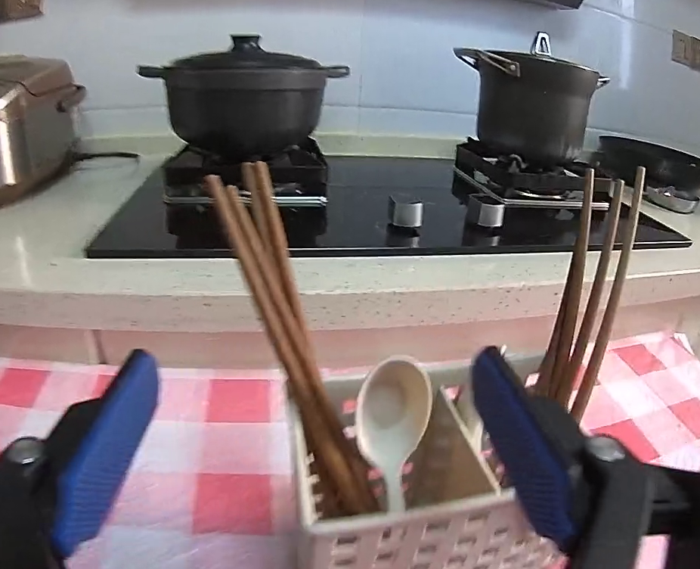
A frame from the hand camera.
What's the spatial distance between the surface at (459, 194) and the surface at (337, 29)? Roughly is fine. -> 44 cm.
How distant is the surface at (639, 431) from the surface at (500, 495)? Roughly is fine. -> 32 cm.
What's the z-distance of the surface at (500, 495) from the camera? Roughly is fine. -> 15 cm.
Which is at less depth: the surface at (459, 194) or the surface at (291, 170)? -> The surface at (291, 170).
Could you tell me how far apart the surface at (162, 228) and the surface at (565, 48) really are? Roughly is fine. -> 97 cm.
